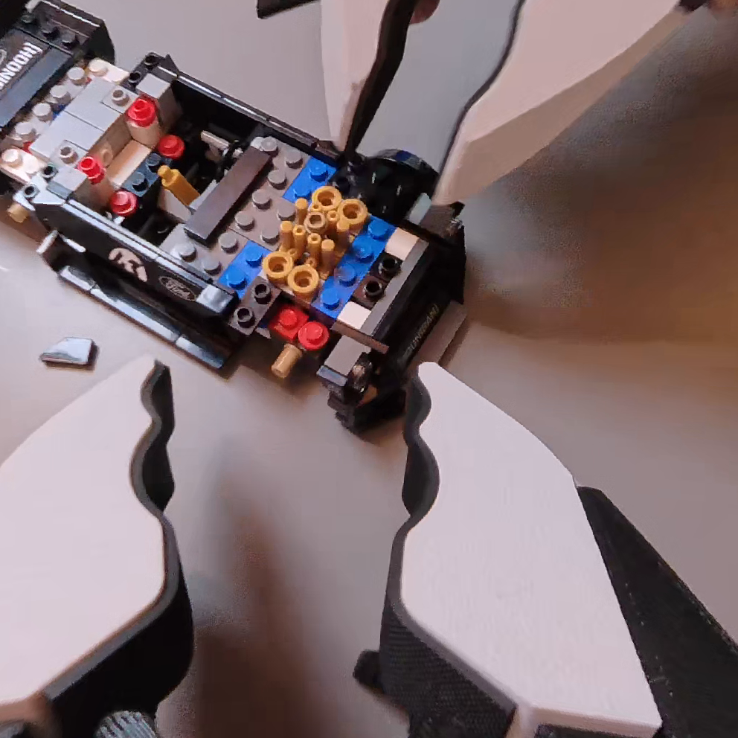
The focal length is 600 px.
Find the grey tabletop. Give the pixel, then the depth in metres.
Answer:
[662,469], 0.173 metres

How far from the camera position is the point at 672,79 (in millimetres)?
227

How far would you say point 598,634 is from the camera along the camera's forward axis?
7.2 centimetres

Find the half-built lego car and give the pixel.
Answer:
(175, 206)

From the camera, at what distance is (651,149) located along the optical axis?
215 millimetres

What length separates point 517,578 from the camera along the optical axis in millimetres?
77

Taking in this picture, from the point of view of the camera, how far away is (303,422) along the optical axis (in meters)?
0.168

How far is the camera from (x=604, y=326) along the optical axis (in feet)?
0.618

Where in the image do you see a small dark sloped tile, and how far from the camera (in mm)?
(68,351), 168 mm

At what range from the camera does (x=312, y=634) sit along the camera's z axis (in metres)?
0.147
